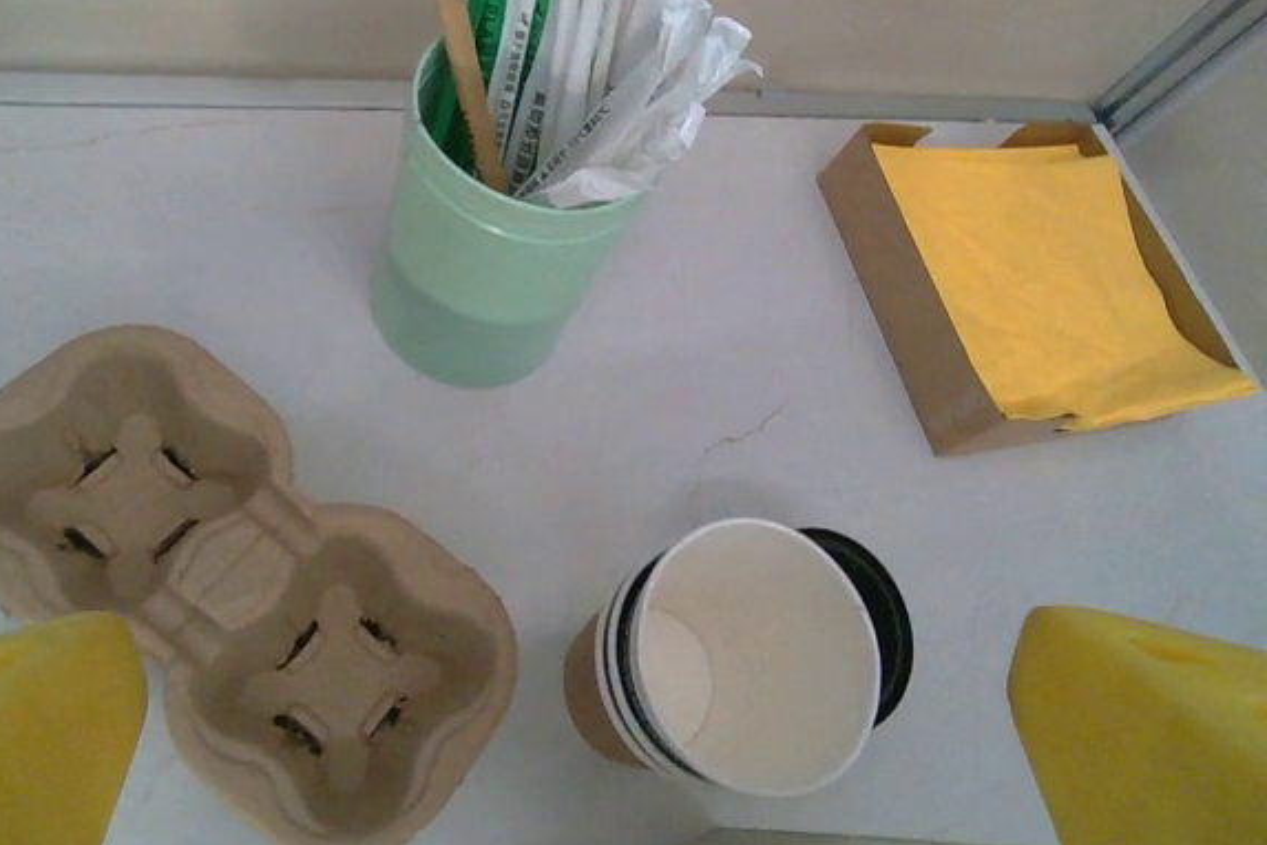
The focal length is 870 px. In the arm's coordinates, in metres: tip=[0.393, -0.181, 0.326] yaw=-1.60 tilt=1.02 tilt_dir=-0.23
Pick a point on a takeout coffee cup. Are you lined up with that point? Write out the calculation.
Takeout coffee cup: at (744, 660)
Going straight down, the gripper lands at: (353, 794)
Error right in the picture ≈ 0.156 m
Error up in the picture ≈ 0.052 m
Picture right, in the arm's axes = (cos(yaw), sin(yaw)) = (cos(-1.60), sin(-1.60)) = (-0.029, -1.000)
Picture up, in the arm's axes = (-sin(yaw), cos(yaw)) = (1.000, -0.029)
Move = error right × picture right + error up × picture up = 0.156 × (-0.029, -1.000) + 0.052 × (1.000, -0.029) = (0.047, -0.158) m
Goal = tip + move = (0.393, -0.181) + (0.047, -0.158) = (0.440, -0.339) m
Length of the move = √(0.047² + (-0.158)²) = 0.165 m
Lined up (within 0.02 m)? 0.165 ≥ 0.02, so no
